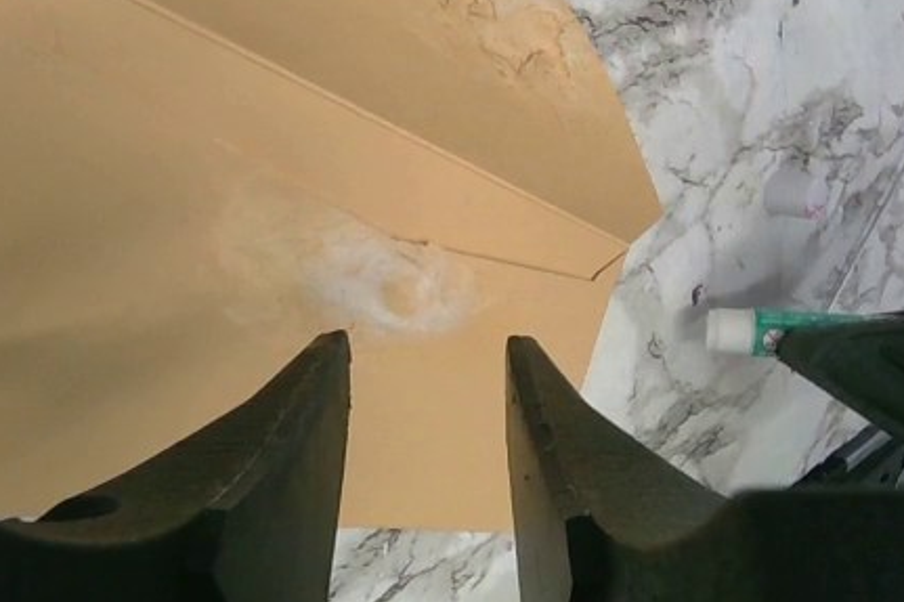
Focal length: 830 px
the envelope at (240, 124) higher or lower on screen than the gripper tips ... Higher
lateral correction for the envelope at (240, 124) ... Left
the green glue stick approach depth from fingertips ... 4 in
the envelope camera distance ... 7 in
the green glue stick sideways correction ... 5 in to the right
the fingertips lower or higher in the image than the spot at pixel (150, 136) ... Lower
